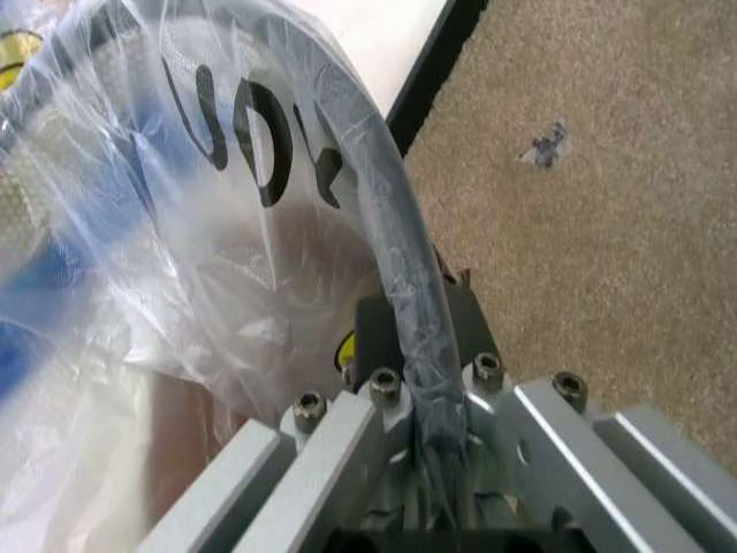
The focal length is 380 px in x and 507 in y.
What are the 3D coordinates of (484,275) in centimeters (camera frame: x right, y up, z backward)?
(12.5, 0.3, -39.2)

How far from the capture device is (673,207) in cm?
28.9

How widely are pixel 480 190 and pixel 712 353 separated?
221 millimetres

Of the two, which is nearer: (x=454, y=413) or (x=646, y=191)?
(x=454, y=413)

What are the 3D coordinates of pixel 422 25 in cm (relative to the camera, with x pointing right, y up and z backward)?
(6.4, 21.4, -41.9)

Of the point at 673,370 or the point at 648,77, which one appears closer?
the point at 673,370

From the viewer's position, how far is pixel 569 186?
1.136 ft

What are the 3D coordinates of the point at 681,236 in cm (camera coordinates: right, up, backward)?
(24.1, 2.5, -28.2)

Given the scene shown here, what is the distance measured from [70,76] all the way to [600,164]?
373mm

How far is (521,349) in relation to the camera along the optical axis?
35.2 cm

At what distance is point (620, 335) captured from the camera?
0.298 m

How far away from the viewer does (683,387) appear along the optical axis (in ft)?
0.863

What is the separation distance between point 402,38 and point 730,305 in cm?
34.0

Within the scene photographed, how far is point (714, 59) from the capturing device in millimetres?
286

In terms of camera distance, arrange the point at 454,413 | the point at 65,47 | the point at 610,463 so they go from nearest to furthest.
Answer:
the point at 610,463 → the point at 454,413 → the point at 65,47

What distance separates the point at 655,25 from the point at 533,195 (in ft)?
0.462

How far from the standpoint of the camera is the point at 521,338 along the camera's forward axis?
1.162 feet

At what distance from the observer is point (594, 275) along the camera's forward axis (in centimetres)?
32.0

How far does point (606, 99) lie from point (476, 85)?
0.140m

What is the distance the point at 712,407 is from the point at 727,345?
0.033 metres

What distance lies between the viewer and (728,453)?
0.793 ft

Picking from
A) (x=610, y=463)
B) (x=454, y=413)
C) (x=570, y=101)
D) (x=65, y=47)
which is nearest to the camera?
(x=610, y=463)

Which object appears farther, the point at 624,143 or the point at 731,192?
the point at 624,143
